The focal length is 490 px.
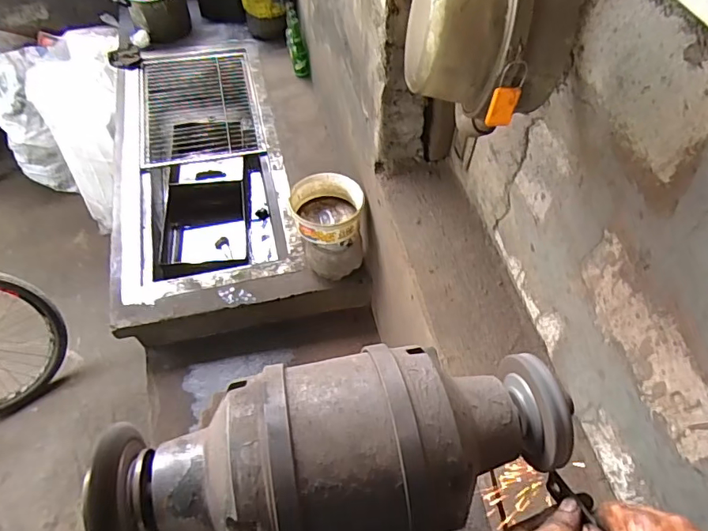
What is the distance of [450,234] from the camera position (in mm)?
1055

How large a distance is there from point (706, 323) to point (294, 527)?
19.49 inches

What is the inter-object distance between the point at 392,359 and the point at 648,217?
406 mm

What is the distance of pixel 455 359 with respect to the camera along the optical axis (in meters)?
0.916

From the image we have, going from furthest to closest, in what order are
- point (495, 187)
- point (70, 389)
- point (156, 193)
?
point (70, 389) → point (156, 193) → point (495, 187)

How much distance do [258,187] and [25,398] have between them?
1.355m

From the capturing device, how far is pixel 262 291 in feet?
4.664

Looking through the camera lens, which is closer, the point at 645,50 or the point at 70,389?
the point at 645,50

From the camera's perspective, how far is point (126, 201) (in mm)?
1597

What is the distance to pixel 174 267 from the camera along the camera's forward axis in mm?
1558

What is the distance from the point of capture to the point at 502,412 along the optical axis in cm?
41.8

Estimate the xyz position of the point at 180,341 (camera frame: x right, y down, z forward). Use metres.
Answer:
(-0.495, 0.218, 1.400)

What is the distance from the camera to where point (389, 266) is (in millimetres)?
1222

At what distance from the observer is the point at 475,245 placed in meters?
1.029

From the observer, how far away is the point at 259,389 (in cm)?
39.8

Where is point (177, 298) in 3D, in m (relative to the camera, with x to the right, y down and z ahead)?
(-0.504, 0.094, 1.402)

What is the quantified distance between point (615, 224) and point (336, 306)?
0.922 meters

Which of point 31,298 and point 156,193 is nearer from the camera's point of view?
point 156,193

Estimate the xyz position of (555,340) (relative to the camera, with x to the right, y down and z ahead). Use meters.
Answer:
(0.355, 0.133, 0.863)

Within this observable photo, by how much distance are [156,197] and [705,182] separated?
160.8 cm

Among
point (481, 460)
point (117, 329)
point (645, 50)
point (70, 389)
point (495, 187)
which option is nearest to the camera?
point (481, 460)

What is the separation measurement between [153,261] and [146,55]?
1014 mm

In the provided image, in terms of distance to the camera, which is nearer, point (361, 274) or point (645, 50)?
point (645, 50)
